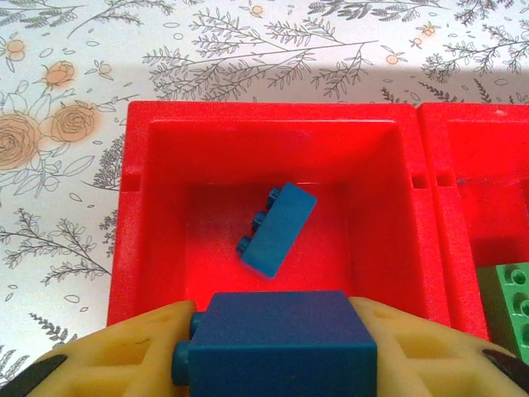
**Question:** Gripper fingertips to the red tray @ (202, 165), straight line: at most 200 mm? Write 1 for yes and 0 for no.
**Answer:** 1

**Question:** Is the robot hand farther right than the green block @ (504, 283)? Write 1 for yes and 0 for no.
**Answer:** 0

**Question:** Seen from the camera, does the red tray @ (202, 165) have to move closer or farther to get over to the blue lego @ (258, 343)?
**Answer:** closer

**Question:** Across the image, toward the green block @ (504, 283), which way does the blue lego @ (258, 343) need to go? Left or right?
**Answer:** right

